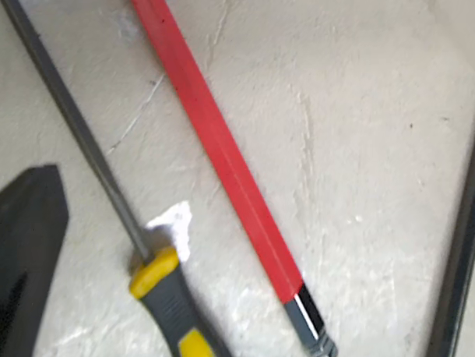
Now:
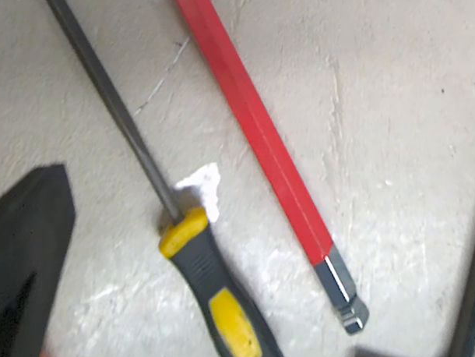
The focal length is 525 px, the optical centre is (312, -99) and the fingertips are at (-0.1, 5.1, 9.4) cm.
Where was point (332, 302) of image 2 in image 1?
[301, 340]
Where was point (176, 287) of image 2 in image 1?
[145, 329]
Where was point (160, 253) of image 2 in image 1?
[129, 294]
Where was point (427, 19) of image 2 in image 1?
[396, 55]
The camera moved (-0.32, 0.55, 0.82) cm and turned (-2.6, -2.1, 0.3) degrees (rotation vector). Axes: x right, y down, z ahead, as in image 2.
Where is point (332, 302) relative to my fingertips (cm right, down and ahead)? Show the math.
Same point in image 1: (301, 340)
Lens distortion: small
With the camera's turn undone = (301, 340) rotated by (2.6, 2.1, -0.3) degrees = (322, 301)
Disparity in x = 322 - 332 = -10 px
Pixels from centre = 322 - 312 = 10 px
Depth = (focal length * move right - pixels from centre * move ahead) / disparity = (525 * (-0.32) - 10 * 0.82) / (-10) = (-168 - 8.2) / (-10) = -176.2 / (-10) = 17.6 cm
Right of the camera: about 0.7 cm
Down from the camera: about 12.6 cm
Offset = (right, down, depth) - fingertips = (0.7, 12.6, 17.6) - (-0.1, 5.1, 9.4) = (0.8, 7.5, 8.2) cm
Would the fingertips close on that exact spot? no
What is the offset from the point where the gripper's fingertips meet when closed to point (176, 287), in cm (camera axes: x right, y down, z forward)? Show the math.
Same point in image 1: (145, 329)
Lens distortion: small
With the camera's turn undone = (145, 329) rotated by (2.6, 2.1, -0.3) degrees = (173, 287)
Disparity in x = 173 - 176 = -3 px, too small to triangulate
Estimated depth: about 17.1 cm
Right of the camera: about -4.4 cm
Down from the camera: about 11.8 cm
Offset = (right, down, depth) - fingertips = (-4.4, 11.8, 17.1) - (-0.1, 5.1, 9.4) = (-4.3, 6.7, 7.7) cm
Would the fingertips close on that exact spot? no
